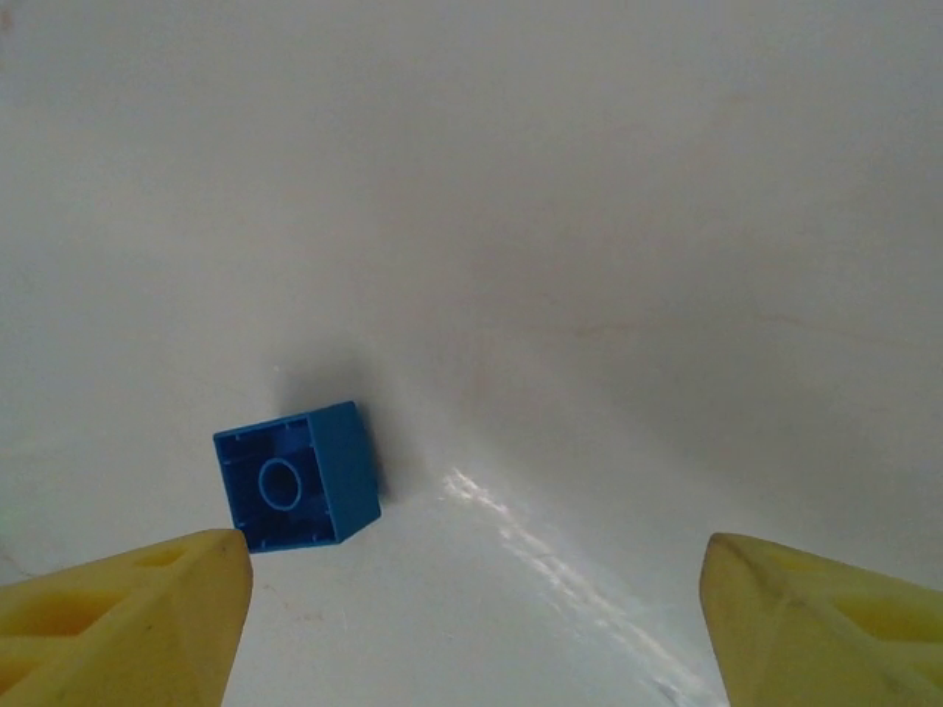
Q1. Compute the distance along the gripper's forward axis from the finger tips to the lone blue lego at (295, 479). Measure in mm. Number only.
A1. 46

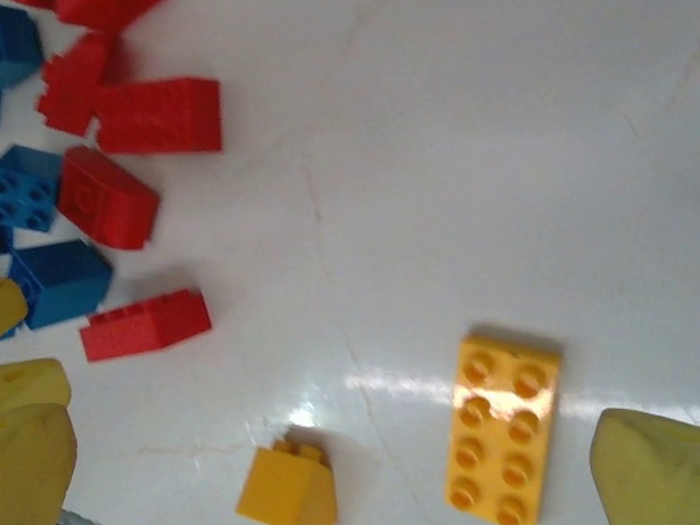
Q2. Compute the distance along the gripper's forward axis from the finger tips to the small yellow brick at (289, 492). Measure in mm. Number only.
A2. 77

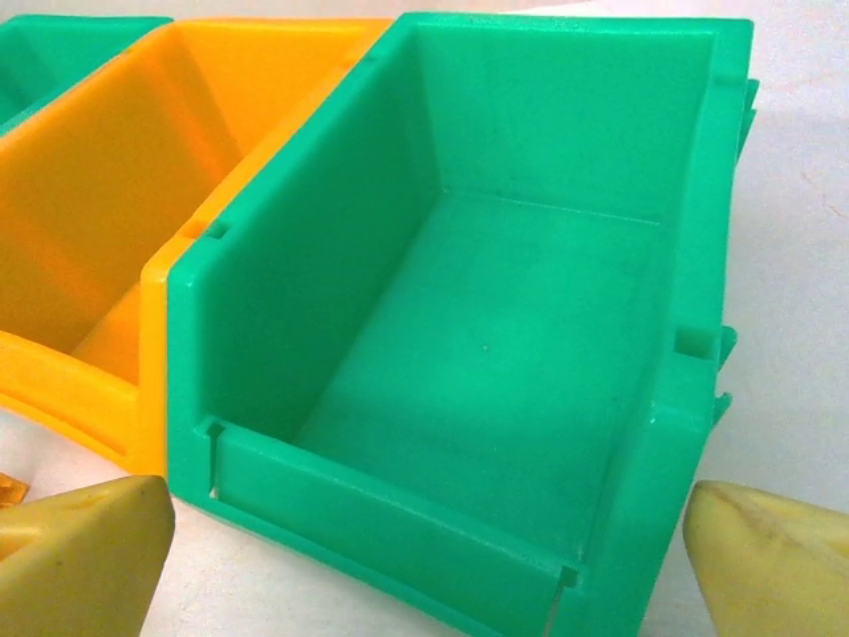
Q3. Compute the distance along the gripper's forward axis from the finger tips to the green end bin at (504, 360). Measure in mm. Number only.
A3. 90

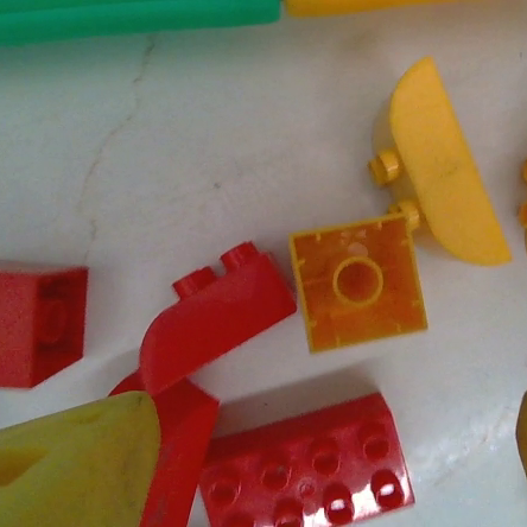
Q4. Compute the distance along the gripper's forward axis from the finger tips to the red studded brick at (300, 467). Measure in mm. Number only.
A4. 30

